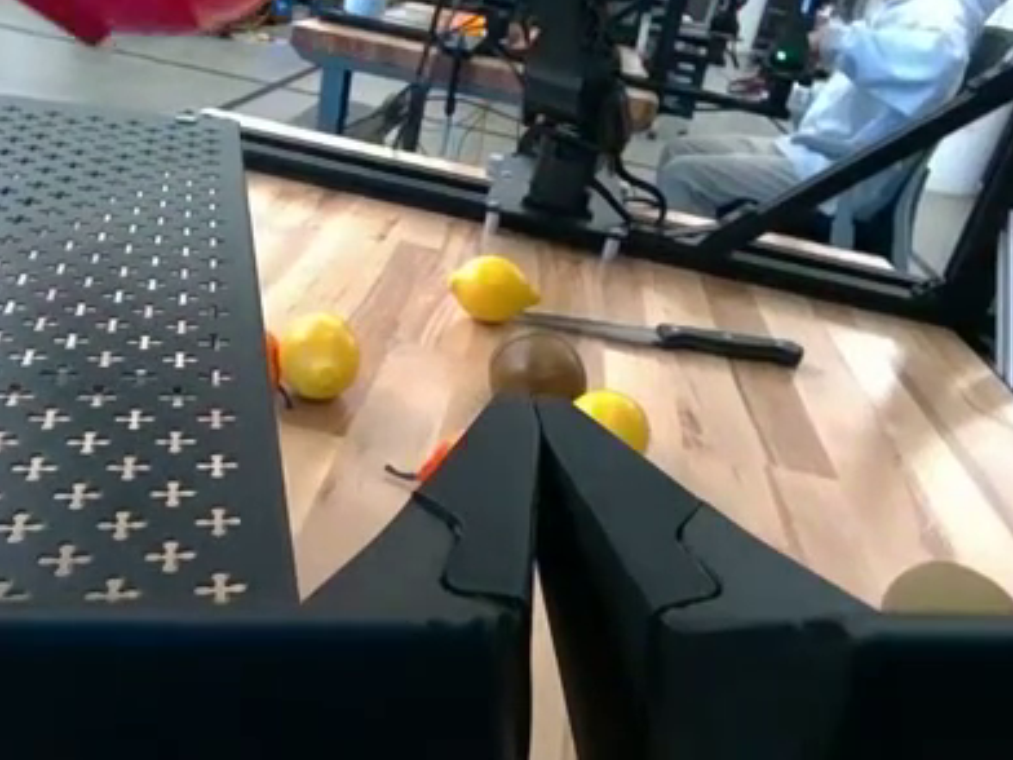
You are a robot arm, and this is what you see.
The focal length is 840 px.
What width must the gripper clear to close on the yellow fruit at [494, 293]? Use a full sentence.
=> From the image, the width of the yellow fruit at [494, 293] is estimated at 4.5 centimeters.
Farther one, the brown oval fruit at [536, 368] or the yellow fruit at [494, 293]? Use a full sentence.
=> Seen from the camera, of the brown oval fruit at [536, 368] and the yellow fruit at [494, 293] the further one is the yellow fruit.
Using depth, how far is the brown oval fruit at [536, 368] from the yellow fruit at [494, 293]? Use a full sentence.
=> The actual distance between the brown oval fruit at [536, 368] and the yellow fruit at [494, 293] is close to 12.5 centimeters.
